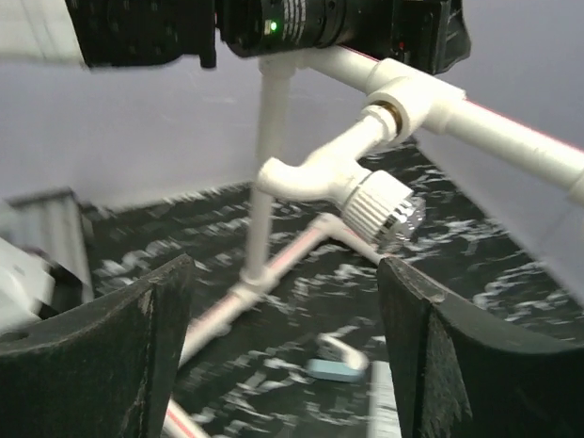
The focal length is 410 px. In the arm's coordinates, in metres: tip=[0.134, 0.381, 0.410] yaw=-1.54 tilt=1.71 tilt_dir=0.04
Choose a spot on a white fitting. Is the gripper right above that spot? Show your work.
White fitting: pixel (403, 93)
Going straight down, the gripper lands: below the image
Error right in the image ≈ 0.071 m
Error up in the image ≈ 0.145 m
Image right, in the arm's axes = (cos(yaw), sin(yaw)) = (cos(-1.54), sin(-1.54)) = (0.031, -1.000)
Image up, in the arm's axes = (-sin(yaw), cos(yaw)) = (1.000, 0.031)
Move = error right × image right + error up × image up = 0.071 × (0.031, -1.000) + 0.145 × (1.000, 0.031) = (0.147, -0.067) m
New position = tip + move = (0.134, 0.381) + (0.147, -0.067) = (0.281, 0.314) m
Length of the move = √(0.147² + (-0.067)²) = 0.162 m
Lined up (within 0.02 m)? 0.162 ≥ 0.02, so no
